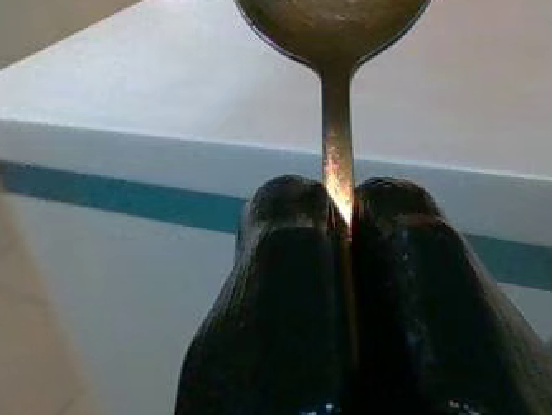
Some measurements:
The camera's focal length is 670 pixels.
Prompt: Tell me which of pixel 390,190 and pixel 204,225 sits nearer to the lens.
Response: Pixel 390,190

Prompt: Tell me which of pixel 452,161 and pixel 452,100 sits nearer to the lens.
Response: Pixel 452,161

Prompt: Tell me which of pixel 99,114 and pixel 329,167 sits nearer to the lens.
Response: Pixel 329,167

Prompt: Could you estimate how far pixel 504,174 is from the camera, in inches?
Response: 10.6 in

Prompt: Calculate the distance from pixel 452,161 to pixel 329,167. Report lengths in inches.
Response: 7.4 in

